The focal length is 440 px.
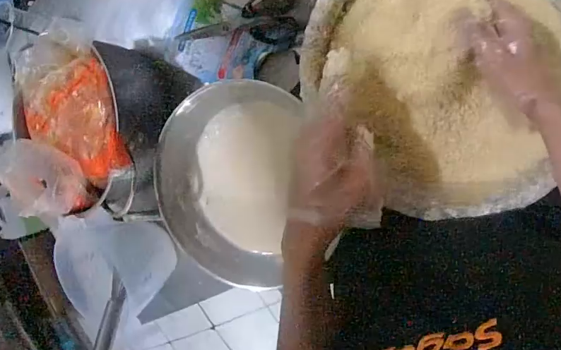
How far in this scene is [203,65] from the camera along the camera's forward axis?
0.636 meters

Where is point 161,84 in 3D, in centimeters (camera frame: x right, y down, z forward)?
(-19.4, -13.0, 66.8)

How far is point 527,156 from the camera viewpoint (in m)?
0.442

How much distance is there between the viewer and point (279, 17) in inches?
22.13

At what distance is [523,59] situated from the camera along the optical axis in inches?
13.69

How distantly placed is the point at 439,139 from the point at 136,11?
0.555 m

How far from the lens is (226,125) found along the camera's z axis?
2.073 feet

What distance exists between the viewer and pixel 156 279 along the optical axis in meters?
0.714

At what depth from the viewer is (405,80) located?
0.449 meters

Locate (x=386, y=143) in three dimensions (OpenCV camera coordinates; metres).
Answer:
(0.122, -0.036, 0.490)

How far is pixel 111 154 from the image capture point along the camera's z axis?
1.790 ft

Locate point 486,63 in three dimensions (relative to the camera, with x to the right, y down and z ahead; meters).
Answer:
(0.195, -0.106, 0.371)

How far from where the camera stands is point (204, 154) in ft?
2.115
